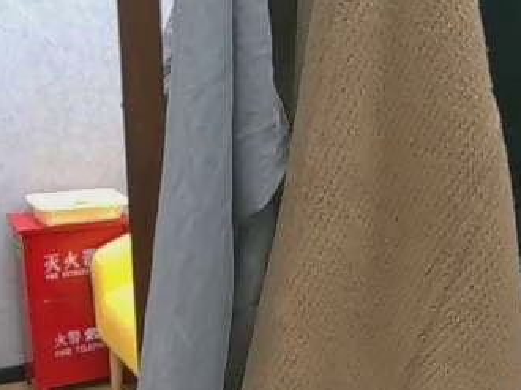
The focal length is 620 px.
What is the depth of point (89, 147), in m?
2.084
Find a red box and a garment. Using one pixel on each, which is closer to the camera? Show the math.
Red box: pixel (67, 354), depth: about 199.1 cm
Garment: pixel (224, 157), depth: about 30.1 cm
Comparison: 30.1 < 199.1
Closer: garment
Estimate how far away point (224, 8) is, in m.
0.291
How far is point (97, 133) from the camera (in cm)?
208.6
